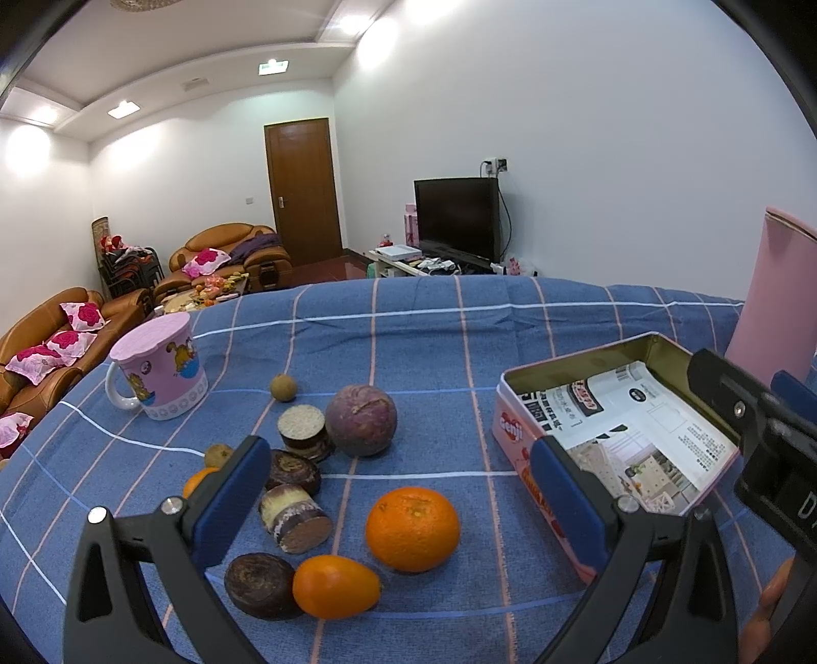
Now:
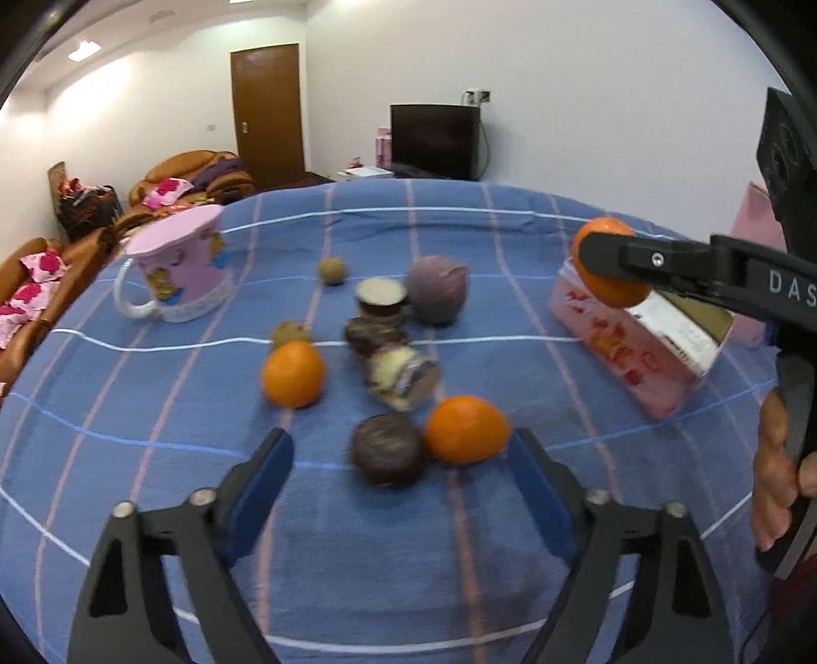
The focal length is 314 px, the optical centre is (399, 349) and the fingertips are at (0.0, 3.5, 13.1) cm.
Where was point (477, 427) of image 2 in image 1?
[338, 591]
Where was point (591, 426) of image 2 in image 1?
[504, 591]
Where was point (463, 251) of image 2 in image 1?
[424, 361]
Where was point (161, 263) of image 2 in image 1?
[133, 370]
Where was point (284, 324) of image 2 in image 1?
[214, 448]
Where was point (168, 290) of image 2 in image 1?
[143, 393]
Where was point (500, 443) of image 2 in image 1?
[363, 607]
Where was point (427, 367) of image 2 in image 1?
[310, 515]
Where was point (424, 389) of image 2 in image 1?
[308, 536]
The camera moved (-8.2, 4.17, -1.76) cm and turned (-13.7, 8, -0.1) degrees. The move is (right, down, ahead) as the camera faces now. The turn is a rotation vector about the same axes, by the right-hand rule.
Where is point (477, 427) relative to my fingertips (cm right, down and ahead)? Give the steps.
Same point in image 1: (338, 591)
Lens distortion: too large to triangulate
Estimated depth ≈ 13.6 cm
Right of the camera ≈ 3.6 cm
Down from the camera ≈ 3.5 cm
From the fingertips = (right, down, depth) - fingertips = (3.6, 3.5, 13.6) - (0.0, 3.5, 13.1) = (3.6, 0.0, 0.5) cm
Between the fingers? maybe
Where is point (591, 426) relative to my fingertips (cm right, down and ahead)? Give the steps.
Same point in image 1: (504, 591)
Lens distortion: too large to triangulate
Estimated depth ≈ 16.2 cm
Right of the camera ≈ 11.7 cm
Down from the camera ≈ 4.7 cm
From the fingertips = (right, down, depth) - fingertips = (11.7, 4.7, 16.2) - (0.0, 3.5, 13.1) = (11.7, 1.2, 3.1) cm
Between the fingers? no
